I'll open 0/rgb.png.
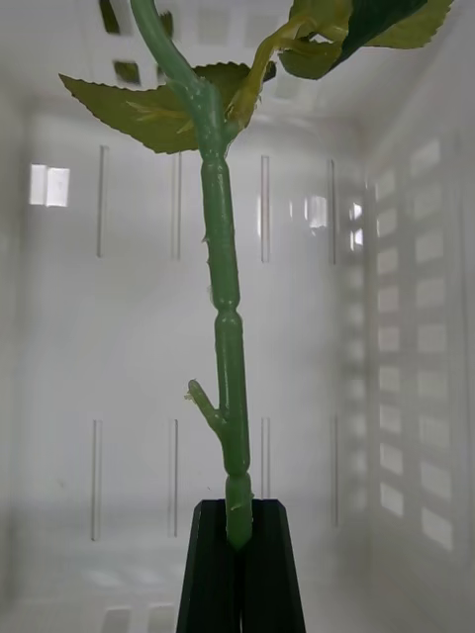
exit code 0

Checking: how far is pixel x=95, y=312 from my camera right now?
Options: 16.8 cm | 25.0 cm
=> 25.0 cm
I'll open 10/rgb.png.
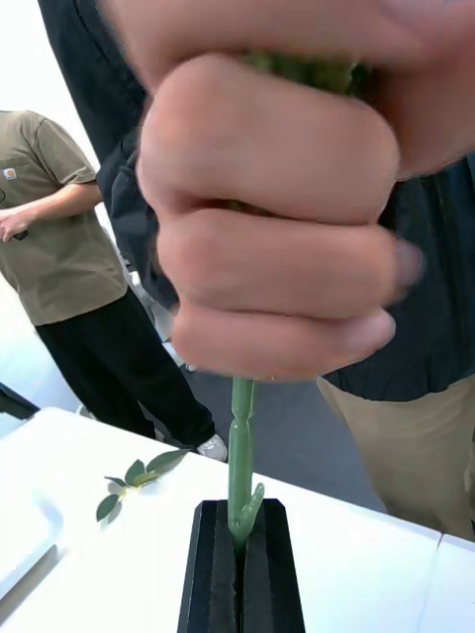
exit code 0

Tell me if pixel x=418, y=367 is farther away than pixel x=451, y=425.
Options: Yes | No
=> No
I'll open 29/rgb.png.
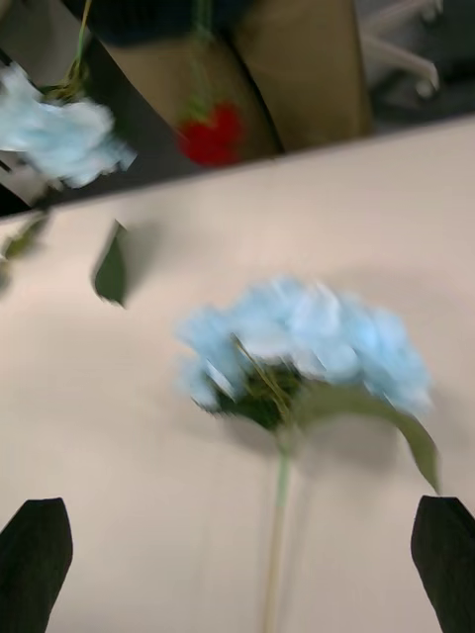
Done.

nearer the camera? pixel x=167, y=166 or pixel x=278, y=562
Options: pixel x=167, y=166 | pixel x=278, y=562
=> pixel x=278, y=562
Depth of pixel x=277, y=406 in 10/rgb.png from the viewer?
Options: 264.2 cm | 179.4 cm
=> 179.4 cm
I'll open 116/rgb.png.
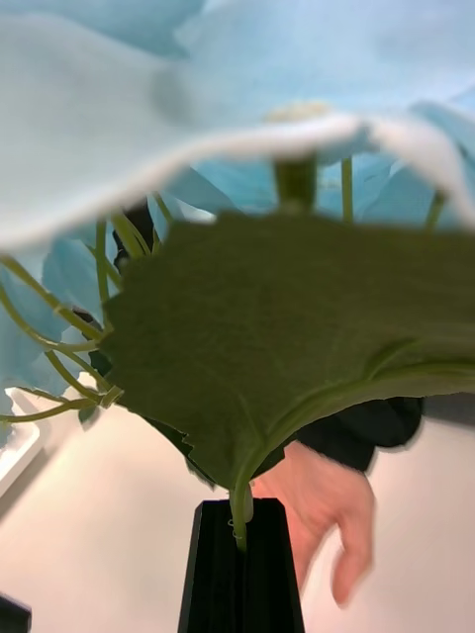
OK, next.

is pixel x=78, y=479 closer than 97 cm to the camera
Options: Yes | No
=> Yes
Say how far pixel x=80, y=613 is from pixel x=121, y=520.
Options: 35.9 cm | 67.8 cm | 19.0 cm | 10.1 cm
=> 10.1 cm
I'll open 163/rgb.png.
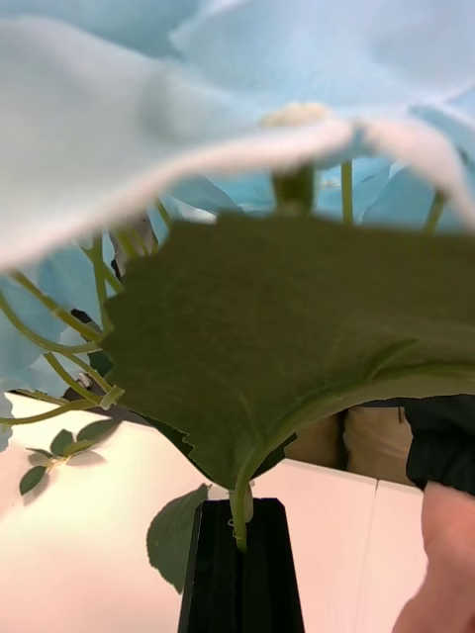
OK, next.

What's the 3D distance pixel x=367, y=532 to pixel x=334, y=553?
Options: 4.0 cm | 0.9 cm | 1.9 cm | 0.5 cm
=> 4.0 cm
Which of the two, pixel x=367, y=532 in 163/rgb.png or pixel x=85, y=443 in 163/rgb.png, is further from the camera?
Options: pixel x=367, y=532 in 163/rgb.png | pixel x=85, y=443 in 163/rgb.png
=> pixel x=85, y=443 in 163/rgb.png
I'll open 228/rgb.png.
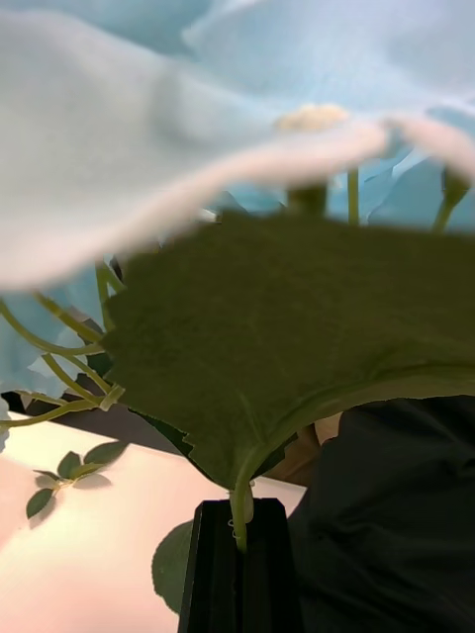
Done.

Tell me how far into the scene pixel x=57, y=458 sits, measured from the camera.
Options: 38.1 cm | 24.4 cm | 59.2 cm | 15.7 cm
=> 59.2 cm
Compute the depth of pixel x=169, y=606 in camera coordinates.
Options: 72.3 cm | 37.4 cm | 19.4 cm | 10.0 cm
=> 37.4 cm
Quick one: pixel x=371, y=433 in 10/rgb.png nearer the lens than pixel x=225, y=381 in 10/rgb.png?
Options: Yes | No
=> Yes
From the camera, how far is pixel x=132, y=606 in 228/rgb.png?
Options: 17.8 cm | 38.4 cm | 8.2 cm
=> 38.4 cm
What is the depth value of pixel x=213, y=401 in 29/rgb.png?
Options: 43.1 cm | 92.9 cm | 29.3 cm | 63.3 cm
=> 29.3 cm
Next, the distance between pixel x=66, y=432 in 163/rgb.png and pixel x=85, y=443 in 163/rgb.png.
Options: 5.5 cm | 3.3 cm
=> 5.5 cm
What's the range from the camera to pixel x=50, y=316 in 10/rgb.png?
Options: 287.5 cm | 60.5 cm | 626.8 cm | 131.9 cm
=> 131.9 cm
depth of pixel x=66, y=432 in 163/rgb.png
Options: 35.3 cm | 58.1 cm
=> 58.1 cm
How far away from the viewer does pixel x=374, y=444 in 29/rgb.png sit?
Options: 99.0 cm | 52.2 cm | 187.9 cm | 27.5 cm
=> 27.5 cm
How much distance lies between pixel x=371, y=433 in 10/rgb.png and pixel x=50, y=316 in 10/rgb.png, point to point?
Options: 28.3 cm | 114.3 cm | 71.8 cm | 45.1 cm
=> 114.3 cm
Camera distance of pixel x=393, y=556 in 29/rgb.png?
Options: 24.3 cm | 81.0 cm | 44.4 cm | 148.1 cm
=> 24.3 cm
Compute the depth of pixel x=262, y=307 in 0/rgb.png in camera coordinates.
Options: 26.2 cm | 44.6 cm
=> 26.2 cm
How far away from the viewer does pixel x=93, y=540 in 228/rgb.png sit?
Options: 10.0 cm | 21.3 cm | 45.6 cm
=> 45.6 cm
